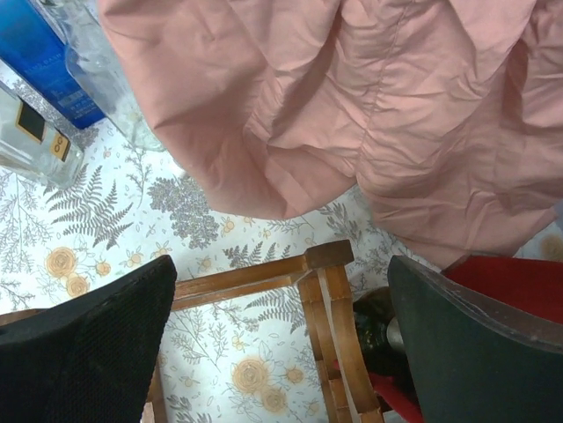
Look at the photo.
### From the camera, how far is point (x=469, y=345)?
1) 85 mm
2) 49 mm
1)

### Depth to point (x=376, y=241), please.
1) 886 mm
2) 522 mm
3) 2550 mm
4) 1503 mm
2)

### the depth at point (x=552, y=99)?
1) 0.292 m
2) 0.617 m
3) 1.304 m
1)

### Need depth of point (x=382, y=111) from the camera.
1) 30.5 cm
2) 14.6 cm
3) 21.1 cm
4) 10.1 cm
1)

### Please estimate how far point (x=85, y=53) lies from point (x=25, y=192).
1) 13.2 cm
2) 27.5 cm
2)

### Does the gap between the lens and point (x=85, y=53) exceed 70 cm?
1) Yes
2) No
2)

